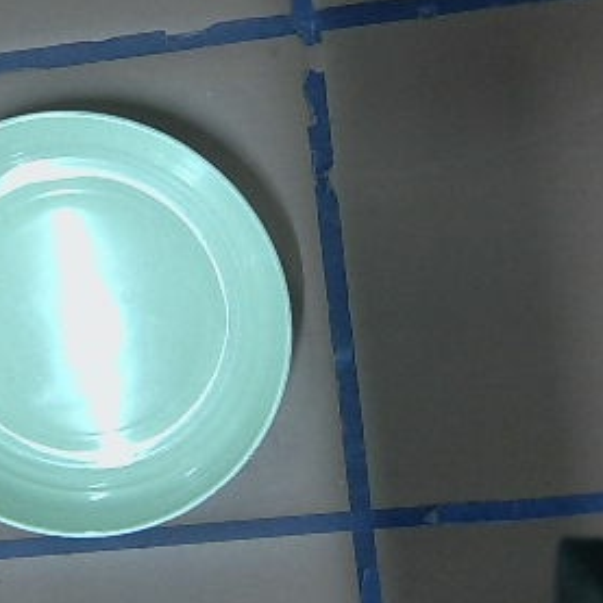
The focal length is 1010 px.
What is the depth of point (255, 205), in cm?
47.1
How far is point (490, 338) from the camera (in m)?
0.471
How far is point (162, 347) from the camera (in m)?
0.483
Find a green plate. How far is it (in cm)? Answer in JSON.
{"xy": [75, 301], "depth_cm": 48.4}
